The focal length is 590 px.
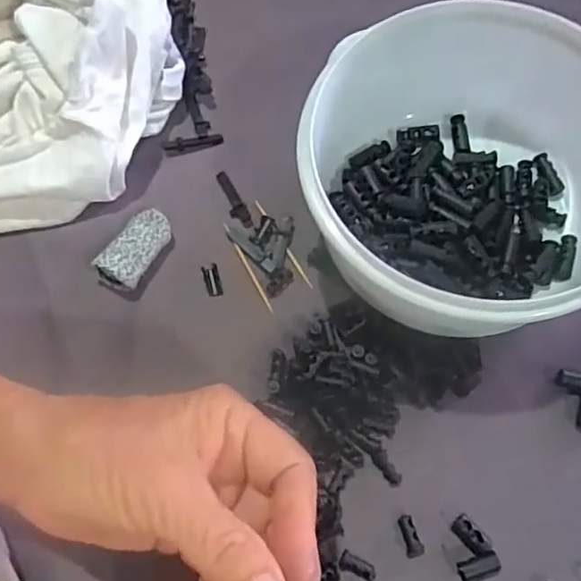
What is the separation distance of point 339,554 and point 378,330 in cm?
11.1

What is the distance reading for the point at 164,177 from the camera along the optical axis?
0.353 metres

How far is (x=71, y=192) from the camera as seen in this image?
0.329 m

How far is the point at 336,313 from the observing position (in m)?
0.317

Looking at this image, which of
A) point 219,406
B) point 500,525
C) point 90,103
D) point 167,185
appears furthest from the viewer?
point 167,185

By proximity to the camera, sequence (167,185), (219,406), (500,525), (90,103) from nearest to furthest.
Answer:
(219,406) < (500,525) < (90,103) < (167,185)

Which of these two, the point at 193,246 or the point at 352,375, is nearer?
the point at 352,375

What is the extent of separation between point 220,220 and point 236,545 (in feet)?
0.640

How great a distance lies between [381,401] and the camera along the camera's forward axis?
29.1 centimetres

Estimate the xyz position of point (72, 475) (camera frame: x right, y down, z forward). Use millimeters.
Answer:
(-74, 63, 201)

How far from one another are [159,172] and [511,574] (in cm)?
28.4

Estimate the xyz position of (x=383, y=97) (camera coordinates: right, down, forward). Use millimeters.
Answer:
(51, -107, 331)

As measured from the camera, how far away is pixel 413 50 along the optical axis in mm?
307

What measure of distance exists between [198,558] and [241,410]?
56 mm

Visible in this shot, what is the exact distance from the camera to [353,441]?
0.291 meters

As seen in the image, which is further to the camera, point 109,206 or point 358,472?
point 109,206

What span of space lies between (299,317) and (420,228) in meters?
0.078

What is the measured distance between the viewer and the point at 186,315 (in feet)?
1.054

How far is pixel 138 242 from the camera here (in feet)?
1.056

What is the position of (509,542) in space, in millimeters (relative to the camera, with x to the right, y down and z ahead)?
(104, 120, 277)

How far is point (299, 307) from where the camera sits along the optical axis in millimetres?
317

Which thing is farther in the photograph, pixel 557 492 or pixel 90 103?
pixel 90 103

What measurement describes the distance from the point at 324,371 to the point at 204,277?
0.287 feet
